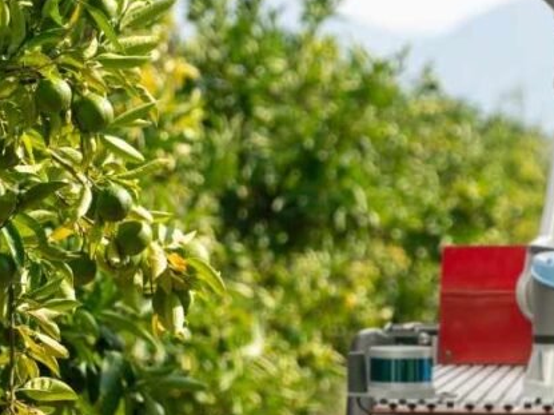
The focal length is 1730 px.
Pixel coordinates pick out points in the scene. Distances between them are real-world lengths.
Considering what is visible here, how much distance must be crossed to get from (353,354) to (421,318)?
8.82 metres

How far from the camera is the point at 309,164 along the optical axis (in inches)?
397

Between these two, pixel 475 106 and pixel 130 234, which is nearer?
pixel 130 234

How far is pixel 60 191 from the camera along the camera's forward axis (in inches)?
103

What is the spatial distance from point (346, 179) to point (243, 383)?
10.9ft

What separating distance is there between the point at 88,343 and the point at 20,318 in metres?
1.18

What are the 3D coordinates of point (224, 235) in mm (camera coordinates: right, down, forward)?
(-292, 157, 9711)

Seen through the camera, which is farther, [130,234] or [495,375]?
[495,375]

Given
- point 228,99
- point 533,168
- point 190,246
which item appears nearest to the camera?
point 190,246

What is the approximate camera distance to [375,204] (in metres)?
10.5

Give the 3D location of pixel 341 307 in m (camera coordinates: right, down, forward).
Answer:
(0.37, 0.59, 10.15)

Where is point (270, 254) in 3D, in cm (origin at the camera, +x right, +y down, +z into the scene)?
(-4, 26, 972)

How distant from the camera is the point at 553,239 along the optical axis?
4.78m

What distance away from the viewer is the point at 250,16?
10.5 meters

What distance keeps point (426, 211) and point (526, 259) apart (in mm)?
7867

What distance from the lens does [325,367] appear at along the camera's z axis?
31.9ft

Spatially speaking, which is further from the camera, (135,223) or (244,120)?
(244,120)

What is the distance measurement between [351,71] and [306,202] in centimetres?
120

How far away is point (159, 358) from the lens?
5.13 metres

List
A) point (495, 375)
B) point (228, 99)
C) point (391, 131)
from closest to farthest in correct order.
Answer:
point (495, 375) < point (228, 99) < point (391, 131)

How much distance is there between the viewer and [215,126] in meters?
9.72

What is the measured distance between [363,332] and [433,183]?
9610 millimetres

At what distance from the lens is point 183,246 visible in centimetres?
293
